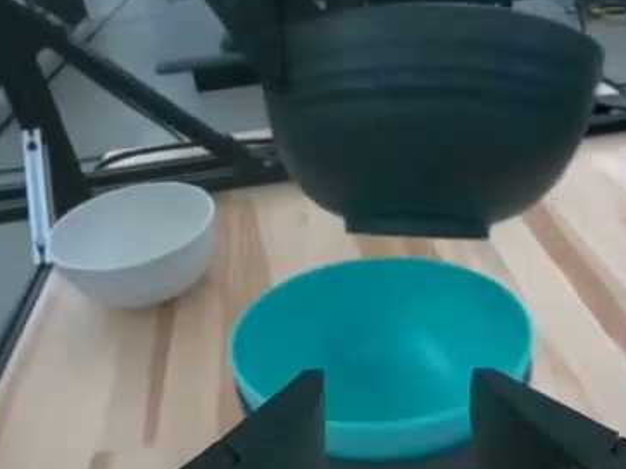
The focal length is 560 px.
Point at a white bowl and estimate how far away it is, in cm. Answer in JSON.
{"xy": [130, 243], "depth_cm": 57.1}
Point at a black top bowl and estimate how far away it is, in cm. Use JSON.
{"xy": [430, 109], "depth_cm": 19.3}
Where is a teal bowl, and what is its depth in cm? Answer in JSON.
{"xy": [395, 323], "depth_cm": 35.2}
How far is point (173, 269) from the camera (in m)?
0.476
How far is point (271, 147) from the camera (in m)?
0.748
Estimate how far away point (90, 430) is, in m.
0.413
